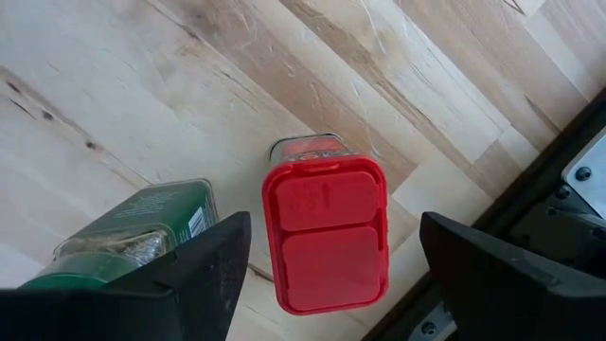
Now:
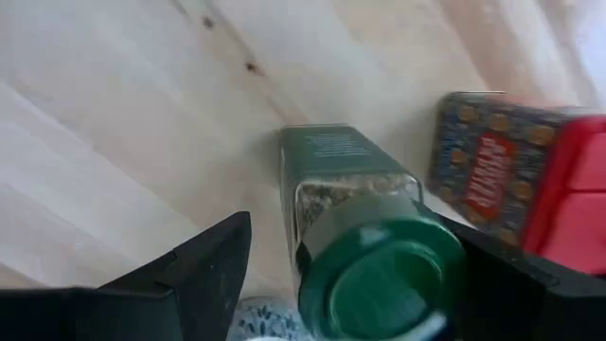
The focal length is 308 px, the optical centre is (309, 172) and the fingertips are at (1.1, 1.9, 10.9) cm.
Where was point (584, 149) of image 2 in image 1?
[277, 194]
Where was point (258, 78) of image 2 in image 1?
[99, 152]
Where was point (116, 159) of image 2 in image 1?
out of view
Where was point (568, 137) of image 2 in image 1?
[266, 185]
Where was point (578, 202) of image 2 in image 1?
[291, 243]
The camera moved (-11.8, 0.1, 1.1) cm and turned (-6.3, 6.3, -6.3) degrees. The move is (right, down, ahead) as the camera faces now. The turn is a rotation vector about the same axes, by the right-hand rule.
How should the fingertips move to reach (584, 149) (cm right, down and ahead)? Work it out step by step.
In image 1: (277, 194)
Lens distortion: small
With the camera's turn undone = (277, 194) rotated by (6.3, -6.3, 6.3) degrees = (242, 155)
Shift in x = 242 − 584 = -342 px
Pixels from centre = 242 − 309 = -67 px
Depth = (focal length × move right − pixels from centre × move ahead) / shift = (308 × (-11.8) − (-67) × 1.1) / (-342) = (-3634.4 − (-73.7)) / (-342) = -3560.7 / (-342) = 10.4 cm
Right of the camera = (x − centre x) × depth / focal length = (584 − 309) × 10.4 / 308 = 9.3 cm
Down from the camera = (y − centre y) × depth / focal length = (149 − 172) × 10.4 / 308 = -0.8 cm
From the fingertips = (right, down, depth) − fingertips = (9.3, -0.8, 10.4) − (1.1, 1.9, 10.9) = (8.2, -2.7, -0.5) cm
Between the fingers? no
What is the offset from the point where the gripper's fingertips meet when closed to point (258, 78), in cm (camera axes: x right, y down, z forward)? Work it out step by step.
In image 1: (99, 152)
Lens distortion: small
With the camera's turn undone = (99, 152) rotated by (6.3, -6.3, 6.3) degrees = (46, 87)
Shift in x = 46 − 258 = -212 px
Pixels from centre = 46 − 309 = -263 px
Depth = (focal length × move right − pixels from centre × move ahead) / shift = (308 × (-11.8) − (-263) × 1.1) / (-212) = (-3634.4 − (-289.3)) / (-212) = -3345.1 / (-212) = 15.8 cm
Right of the camera = (x − centre x) × depth / focal length = (258 − 309) × 15.8 / 308 = -2.6 cm
Down from the camera = (y − centre y) × depth / focal length = (78 − 172) × 15.8 / 308 = -4.8 cm
From the fingertips = (right, down, depth) − fingertips = (-2.6, -4.8, 15.8) − (1.1, 1.9, 10.9) = (-3.7, -6.7, 4.9) cm
Between the fingers? no
